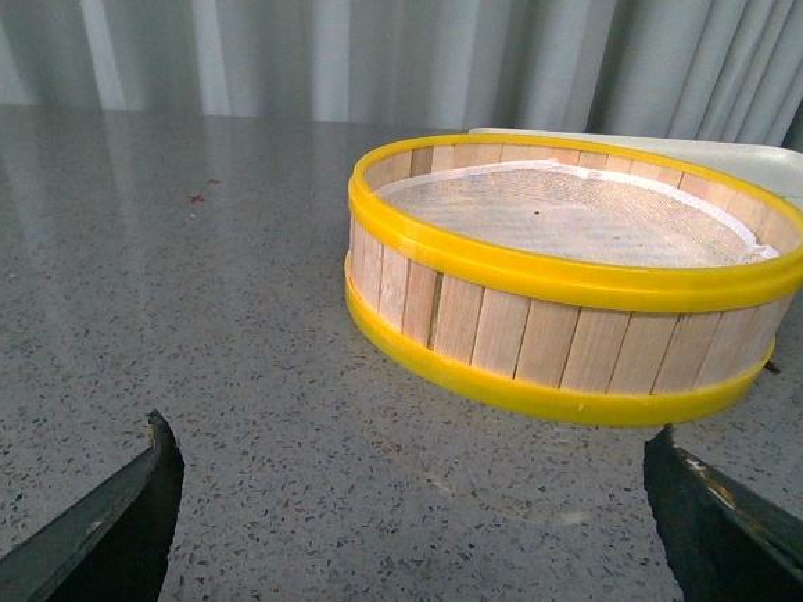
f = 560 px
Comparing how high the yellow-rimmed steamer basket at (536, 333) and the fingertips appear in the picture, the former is higher.
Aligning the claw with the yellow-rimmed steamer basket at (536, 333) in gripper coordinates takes 2.3 inches right and 1.3 inches down.
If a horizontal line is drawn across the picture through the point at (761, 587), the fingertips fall above it.
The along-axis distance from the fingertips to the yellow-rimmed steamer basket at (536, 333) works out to 4.1 inches.
